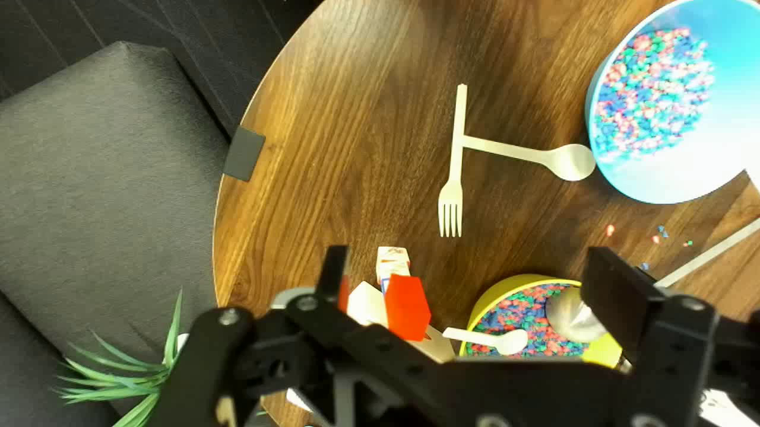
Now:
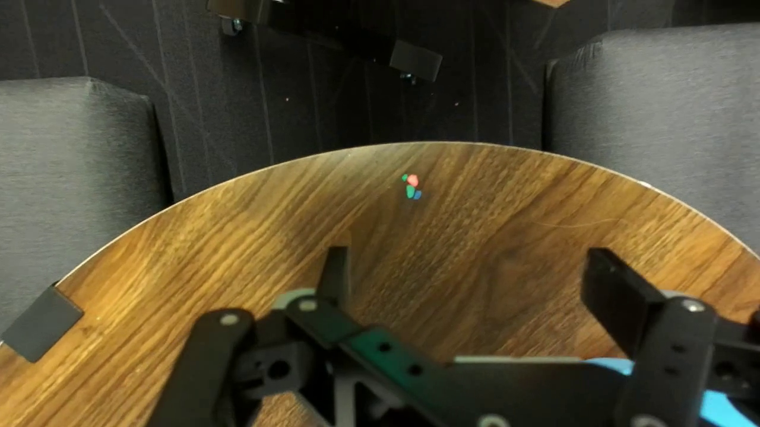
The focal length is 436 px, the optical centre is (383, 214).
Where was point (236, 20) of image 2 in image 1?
out of view
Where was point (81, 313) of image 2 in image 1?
[263, 137]
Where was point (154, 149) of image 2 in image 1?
[195, 90]
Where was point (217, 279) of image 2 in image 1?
[341, 80]
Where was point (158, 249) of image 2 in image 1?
[295, 72]
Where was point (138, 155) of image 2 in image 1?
[187, 97]
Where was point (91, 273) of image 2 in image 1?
[259, 107]
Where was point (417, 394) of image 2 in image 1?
on the gripper
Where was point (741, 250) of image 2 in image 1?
out of view
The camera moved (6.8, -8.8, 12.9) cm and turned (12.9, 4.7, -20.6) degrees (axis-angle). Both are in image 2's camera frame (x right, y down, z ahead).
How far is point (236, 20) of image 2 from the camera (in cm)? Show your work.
Same point in image 1: out of view, so can't triangulate
Depth ≈ 116.5 cm
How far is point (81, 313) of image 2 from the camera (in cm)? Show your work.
Same point in image 1: (263, 137)
Lens distortion: small
With the camera's turn undone = (263, 137) rotated by (-12.9, -4.7, 20.6) degrees = (245, 190)
Parallax in x = 245 − 81 = 164 px
Pixels from centre = 245 − 383 = -138 px
Depth = (focal length × move right − pixels from centre × move ahead) / parallax = (436 × 6.8 − (-138) × 12.9) / 164 = (2964.8 − (-1780.2)) / 164 = 4745 / 164 = 28.9 cm
